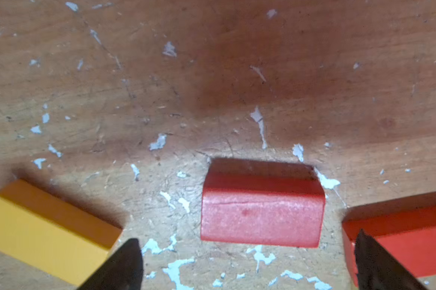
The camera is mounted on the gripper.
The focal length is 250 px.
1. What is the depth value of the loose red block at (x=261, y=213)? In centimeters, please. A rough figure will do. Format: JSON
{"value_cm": 12}
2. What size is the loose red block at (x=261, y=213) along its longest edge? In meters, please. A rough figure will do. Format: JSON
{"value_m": 0.06}
